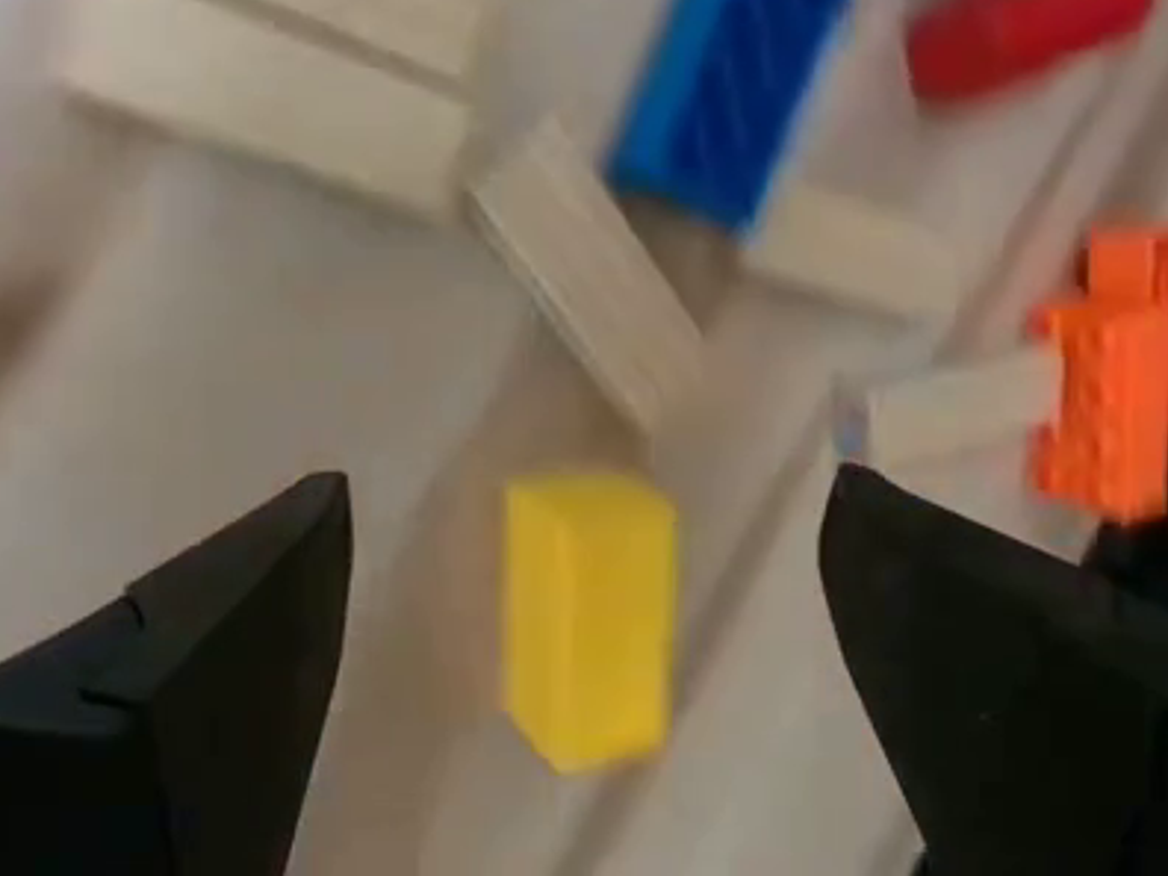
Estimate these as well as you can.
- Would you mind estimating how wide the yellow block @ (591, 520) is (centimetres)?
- Approximately 3.9 centimetres.
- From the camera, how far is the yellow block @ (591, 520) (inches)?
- It's about 8.1 inches away.
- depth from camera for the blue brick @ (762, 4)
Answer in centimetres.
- About 20.7 centimetres from the camera.
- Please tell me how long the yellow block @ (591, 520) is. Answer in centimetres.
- Probably 6.5 centimetres.
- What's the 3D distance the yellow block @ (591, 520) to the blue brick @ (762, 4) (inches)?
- Close to 4.6 inches.
